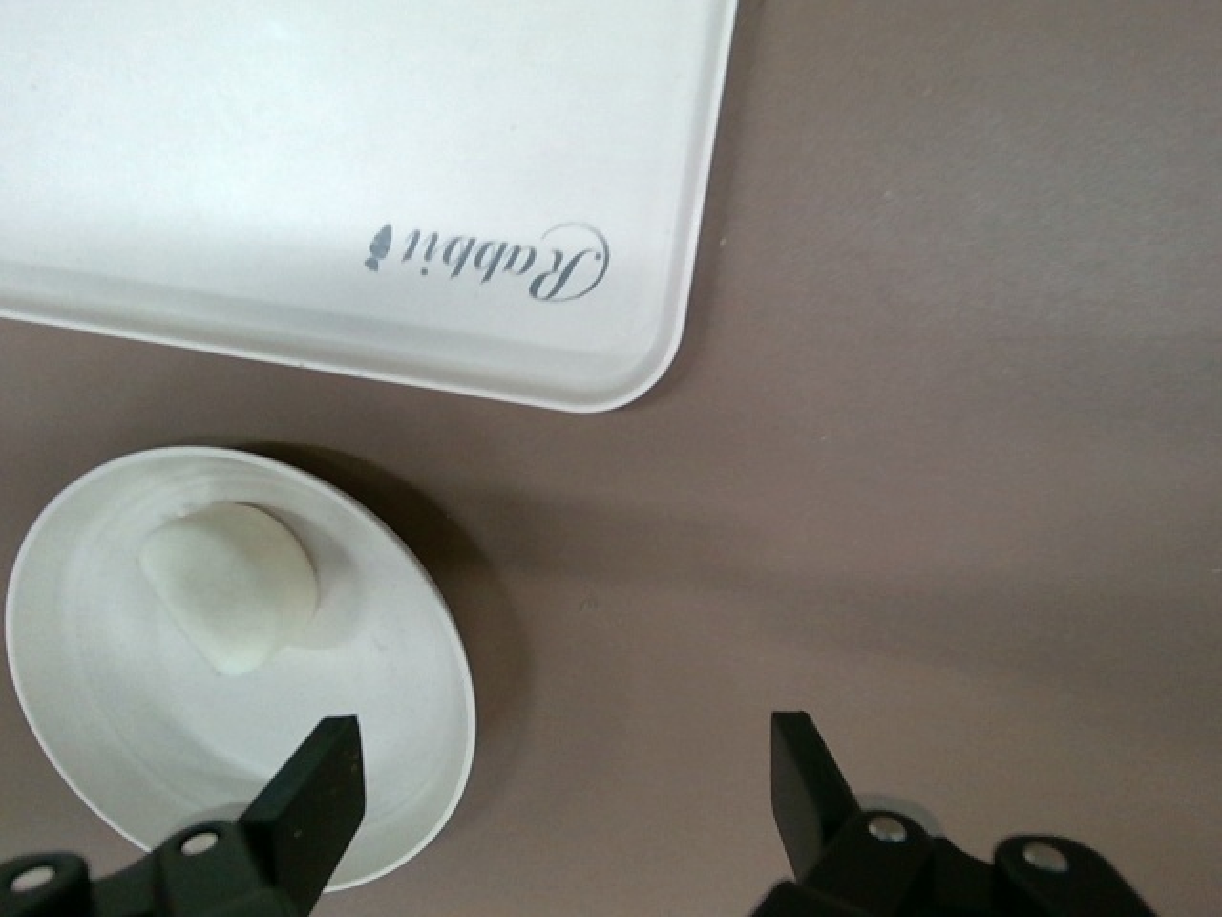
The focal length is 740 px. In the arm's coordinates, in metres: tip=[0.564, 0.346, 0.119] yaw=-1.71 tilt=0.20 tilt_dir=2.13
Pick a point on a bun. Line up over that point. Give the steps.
Bun: pixel (231, 591)
Spot straight below the gripper: (634, 540)
Offset right in the picture ≈ -0.141 m
Offset up in the picture ≈ -0.011 m
Picture right, in the arm's axes = (cos(yaw), sin(yaw)) = (cos(-1.71), sin(-1.71)) = (-0.139, -0.990)
Picture up, in the arm's axes = (-sin(yaw), cos(yaw)) = (0.990, -0.139)
Move = offset right · picture right + offset up · picture up = -0.141 · (-0.139, -0.990) + (-0.011) · (0.990, -0.139) = (0.009, 0.141) m
Goal = tip + move = (0.564, 0.346) + (0.009, 0.141) = (0.573, 0.487) m
Length of the move = √(0.009² + 0.141²) = 0.141 m
Already lined up (within 0.02 m)? 0.141 ≥ 0.02, so no
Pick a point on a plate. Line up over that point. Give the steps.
Plate: pixel (117, 709)
Spot straight below the gripper: (634, 540)
Offset right in the picture ≈ -0.230 m
Offset up in the picture ≈ -0.087 m
Picture right, in the arm's axes = (cos(yaw), sin(yaw)) = (cos(-1.71), sin(-1.71)) = (-0.139, -0.990)
Picture up, in the arm's axes = (-sin(yaw), cos(yaw)) = (0.990, -0.139)
Move = offset right · picture right + offset up · picture up = -0.230 · (-0.139, -0.990) + (-0.087) · (0.990, -0.139) = (-0.054, 0.240) m
Goal = tip + move = (0.564, 0.346) + (-0.054, 0.240) = (0.510, 0.586) m
Length of the move = √((-0.054)² + 0.240²) = 0.246 m
Already lined up (within 0.02 m)? 0.246 ≥ 0.02, so no
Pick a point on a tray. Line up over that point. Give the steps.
Tray: pixel (346, 172)
Spot straight below the gripper: (634, 540)
Offset right in the picture ≈ -0.099 m
Offset up in the picture ≈ 0.133 m
Picture right, in the arm's axes = (cos(yaw), sin(yaw)) = (cos(-1.71), sin(-1.71)) = (-0.139, -0.990)
Picture up, in the arm's axes = (-sin(yaw), cos(yaw)) = (0.990, -0.139)
Move = offset right · picture right + offset up · picture up = -0.099 · (-0.139, -0.990) + 0.133 · (0.990, -0.139) = (0.145, 0.080) m
Goal = tip + move = (0.564, 0.346) + (0.145, 0.080) = (0.709, 0.426) m
Length of the move = √(0.145² + 0.080²) = 0.166 m
Already lined up (within 0.02 m)? 0.166 ≥ 0.02, so no
